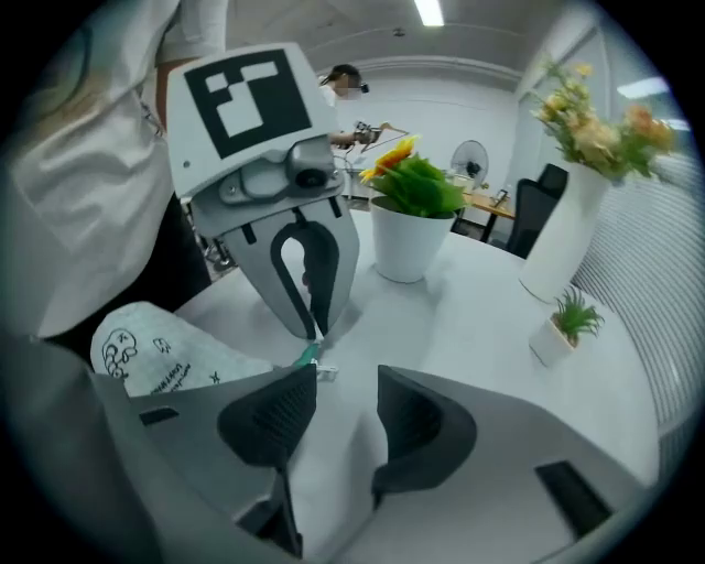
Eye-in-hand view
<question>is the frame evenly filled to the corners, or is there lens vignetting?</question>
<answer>dark fisheye vignette at corners</answer>
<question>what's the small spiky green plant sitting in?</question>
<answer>a small white pot</answer>
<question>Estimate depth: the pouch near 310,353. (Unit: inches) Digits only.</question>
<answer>5.2</answer>
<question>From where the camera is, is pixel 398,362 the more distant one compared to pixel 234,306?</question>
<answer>no</answer>
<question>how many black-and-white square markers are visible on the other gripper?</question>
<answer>There is one marker visible.</answer>
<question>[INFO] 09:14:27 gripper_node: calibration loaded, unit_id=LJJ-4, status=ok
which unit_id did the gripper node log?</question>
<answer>The logged unit_id is LJJ-4.</answer>
